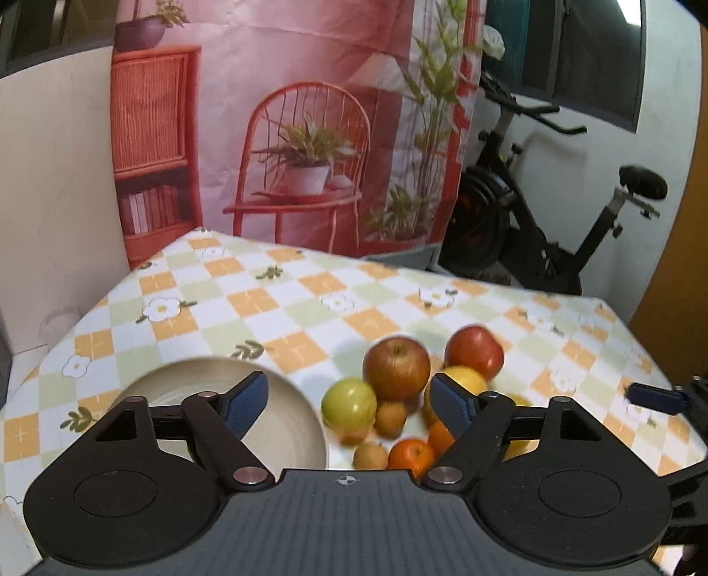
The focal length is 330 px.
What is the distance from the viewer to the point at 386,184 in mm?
1101

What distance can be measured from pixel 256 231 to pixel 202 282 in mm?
496

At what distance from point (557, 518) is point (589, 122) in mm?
1631

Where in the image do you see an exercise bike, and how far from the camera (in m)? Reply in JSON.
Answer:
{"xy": [526, 215], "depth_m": 1.173}

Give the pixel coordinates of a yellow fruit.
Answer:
(463, 379)

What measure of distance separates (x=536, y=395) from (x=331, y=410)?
0.810 feet

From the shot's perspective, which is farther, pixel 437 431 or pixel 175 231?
pixel 175 231

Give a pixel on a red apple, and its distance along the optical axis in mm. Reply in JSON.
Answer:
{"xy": [476, 352], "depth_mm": 316}

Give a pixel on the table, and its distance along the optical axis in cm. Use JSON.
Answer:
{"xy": [248, 301], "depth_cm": 43.0}

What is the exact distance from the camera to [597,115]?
1003mm

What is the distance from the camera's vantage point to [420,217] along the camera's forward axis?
1.277 metres

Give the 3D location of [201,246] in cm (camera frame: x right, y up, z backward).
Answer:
(-26.2, 9.5, -55.2)

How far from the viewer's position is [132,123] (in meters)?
0.549

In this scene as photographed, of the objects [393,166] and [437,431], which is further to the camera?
[393,166]

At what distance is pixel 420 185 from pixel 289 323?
0.976 m

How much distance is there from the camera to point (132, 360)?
0.306 metres

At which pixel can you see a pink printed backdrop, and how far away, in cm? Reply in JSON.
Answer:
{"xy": [310, 133], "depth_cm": 84.1}

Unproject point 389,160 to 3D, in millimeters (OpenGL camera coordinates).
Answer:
(141, 469, -1047)

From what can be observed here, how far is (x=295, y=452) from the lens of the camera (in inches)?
9.90

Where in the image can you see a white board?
(53,177)

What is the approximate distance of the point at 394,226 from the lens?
48.21 inches

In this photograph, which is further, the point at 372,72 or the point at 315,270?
the point at 372,72

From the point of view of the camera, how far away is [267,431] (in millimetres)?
265
